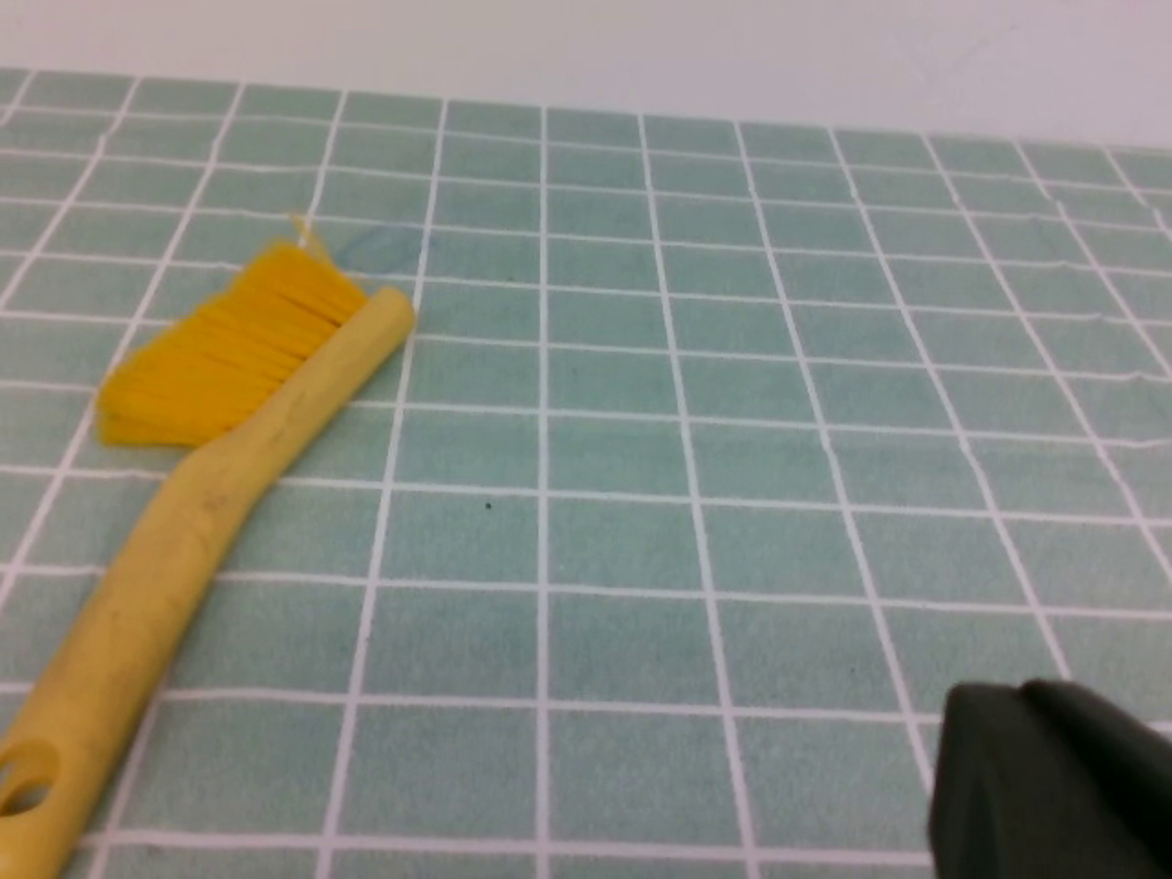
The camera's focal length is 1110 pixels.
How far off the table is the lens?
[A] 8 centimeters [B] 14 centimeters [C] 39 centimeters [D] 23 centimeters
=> D
